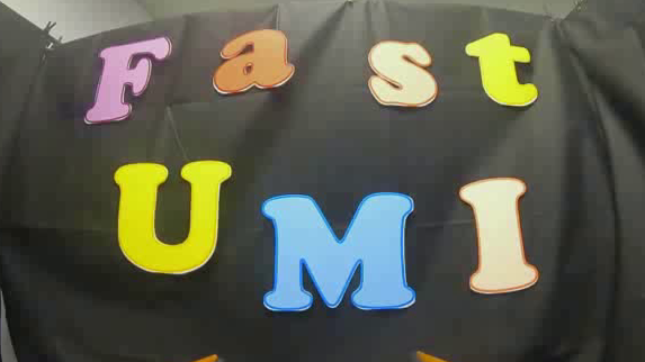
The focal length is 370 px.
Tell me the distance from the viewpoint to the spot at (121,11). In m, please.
Estimated at 2.334 meters.
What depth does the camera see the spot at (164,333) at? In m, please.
Around 0.821 meters.
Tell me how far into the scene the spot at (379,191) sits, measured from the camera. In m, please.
It's roughly 0.890 meters from the lens.
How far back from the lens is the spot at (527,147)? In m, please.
0.867 meters.
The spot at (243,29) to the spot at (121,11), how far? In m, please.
That's roughly 2.036 meters.
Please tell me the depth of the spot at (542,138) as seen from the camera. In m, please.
The depth is 0.865 meters.
